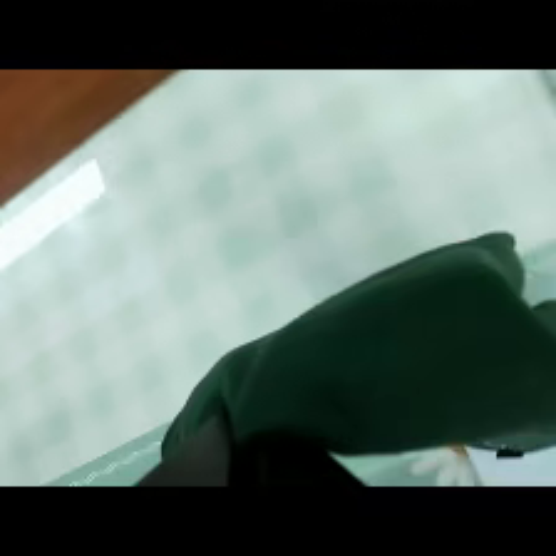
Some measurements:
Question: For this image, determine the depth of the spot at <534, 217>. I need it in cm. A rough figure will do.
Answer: Roughly 51 cm.

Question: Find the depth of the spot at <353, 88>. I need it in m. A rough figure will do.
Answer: Estimated at 0.58 m.

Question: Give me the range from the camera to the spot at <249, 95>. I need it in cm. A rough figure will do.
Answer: The camera is 63 cm from the spot at <249, 95>.

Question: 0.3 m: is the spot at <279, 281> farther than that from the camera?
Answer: yes

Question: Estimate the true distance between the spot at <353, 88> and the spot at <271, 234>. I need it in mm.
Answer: I get 170 mm.

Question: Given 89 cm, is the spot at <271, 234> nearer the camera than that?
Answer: yes

